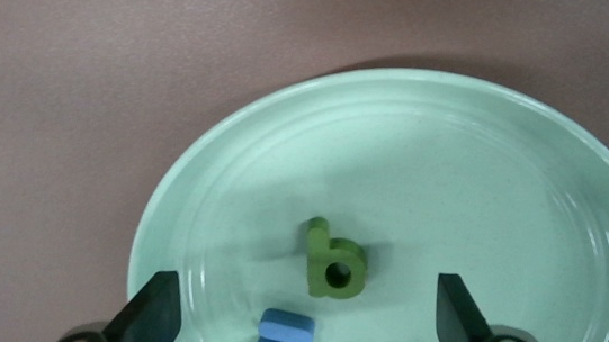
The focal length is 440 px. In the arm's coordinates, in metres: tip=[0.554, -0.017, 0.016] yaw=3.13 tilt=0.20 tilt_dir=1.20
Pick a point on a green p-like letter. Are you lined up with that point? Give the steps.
Green p-like letter: pixel (336, 260)
Spot straight below the gripper: (311, 281)
Error right in the picture ≈ 0.010 m
Error up in the picture ≈ 0.010 m
Picture right, in the arm's axes = (cos(yaw), sin(yaw)) = (cos(3.13), sin(3.13)) = (-1.000, 0.012)
Picture up, in the arm's axes = (-sin(yaw), cos(yaw)) = (-0.012, -1.000)
Move = error right × picture right + error up × picture up = 0.010 × (-1.000, 0.012) + 0.010 × (-0.012, -1.000) = (-0.010, -0.010) m
Target = tip + move = (0.554, -0.017) + (-0.010, -0.010) = (0.544, -0.027) m
Length of the move = √((-0.010)² + (-0.010)²) = 0.014 m
Lined up (within 0.02 m)? 0.014 < 0.02, so yes
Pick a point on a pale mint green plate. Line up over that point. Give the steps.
Pale mint green plate: pixel (448, 172)
Spot straight below the gripper: (311, 281)
Error right in the picture ≈ 0.052 m
Error up in the picture ≈ 0.045 m
Picture right, in the arm's axes = (cos(yaw), sin(yaw)) = (cos(3.13), sin(3.13)) = (-1.000, 0.012)
Picture up, in the arm's axes = (-sin(yaw), cos(yaw)) = (-0.012, -1.000)
Move = error right × picture right + error up × picture up = 0.052 × (-1.000, 0.012) + 0.045 × (-0.012, -1.000) = (-0.053, -0.044) m
Target = tip + move = (0.554, -0.017) + (-0.053, -0.044) = (0.501, -0.061) m
Length of the move = √((-0.053)² + (-0.044)²) = 0.069 m
Lined up before the move (within 0.02 m)? 0.069 ≥ 0.02, so no
